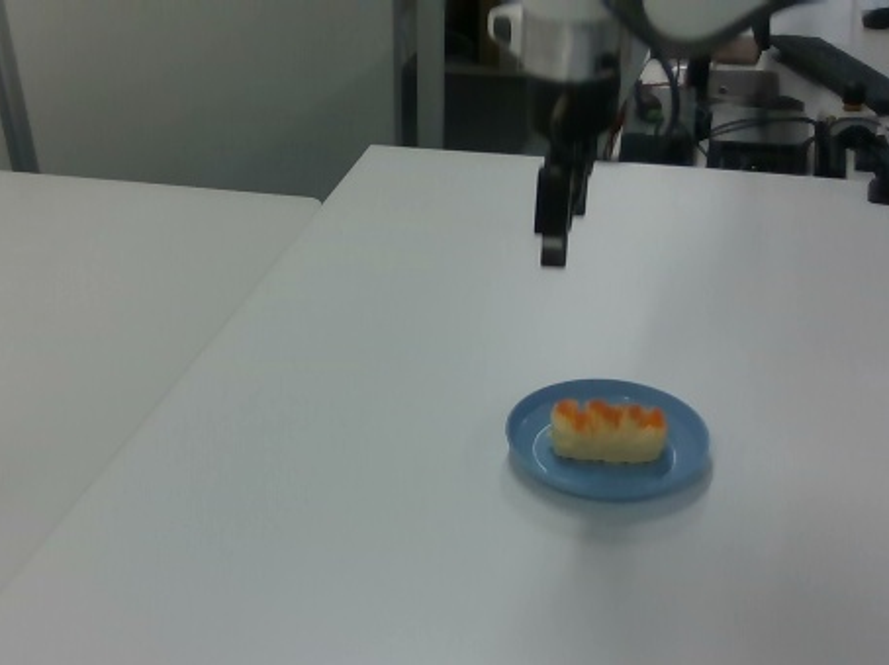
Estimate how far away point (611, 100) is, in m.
0.975
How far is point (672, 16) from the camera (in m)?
0.805
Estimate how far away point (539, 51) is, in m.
0.943
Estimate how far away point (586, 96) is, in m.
0.959
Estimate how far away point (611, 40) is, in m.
0.927
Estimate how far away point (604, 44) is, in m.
0.926
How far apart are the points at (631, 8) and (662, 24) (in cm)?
2.5
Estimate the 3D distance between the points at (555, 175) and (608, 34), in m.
0.114
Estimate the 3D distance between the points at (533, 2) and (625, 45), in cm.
8.3
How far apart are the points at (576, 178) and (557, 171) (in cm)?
4.1
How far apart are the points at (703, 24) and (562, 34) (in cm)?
14.0
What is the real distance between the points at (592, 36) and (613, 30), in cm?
1.9
